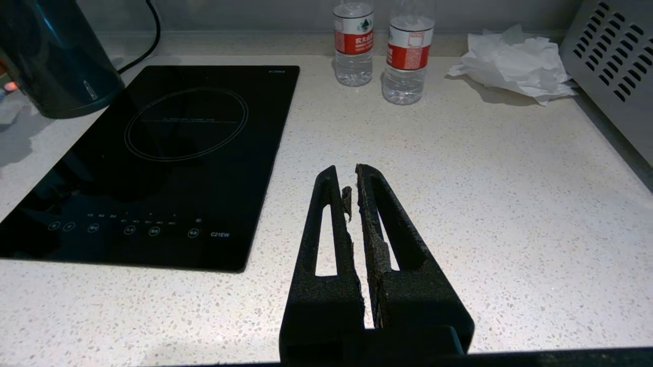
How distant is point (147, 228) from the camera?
36.6 cm

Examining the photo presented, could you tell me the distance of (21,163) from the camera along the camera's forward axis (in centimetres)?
45.7

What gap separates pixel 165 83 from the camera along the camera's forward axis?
0.582 m

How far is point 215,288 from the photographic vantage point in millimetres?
318

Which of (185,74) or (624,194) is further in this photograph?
(185,74)

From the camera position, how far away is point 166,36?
66.6 centimetres

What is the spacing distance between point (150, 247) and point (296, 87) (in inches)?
13.39

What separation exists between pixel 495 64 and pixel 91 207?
1.942ft

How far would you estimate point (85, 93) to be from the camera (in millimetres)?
518

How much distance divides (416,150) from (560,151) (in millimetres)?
189

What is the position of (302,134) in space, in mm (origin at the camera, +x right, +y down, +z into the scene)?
(-37, -71, 471)

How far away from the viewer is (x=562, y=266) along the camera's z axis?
1.055ft

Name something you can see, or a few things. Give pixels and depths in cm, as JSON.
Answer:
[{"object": "kettle", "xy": [51, 56], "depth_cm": 47.0}]

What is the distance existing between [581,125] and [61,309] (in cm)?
66.3

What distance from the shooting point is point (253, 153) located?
44.6 centimetres

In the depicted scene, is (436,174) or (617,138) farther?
(617,138)

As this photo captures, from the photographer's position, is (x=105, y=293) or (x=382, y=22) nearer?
(x=105, y=293)

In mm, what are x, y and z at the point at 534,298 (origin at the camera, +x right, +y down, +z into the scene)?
(190, 105, 301)
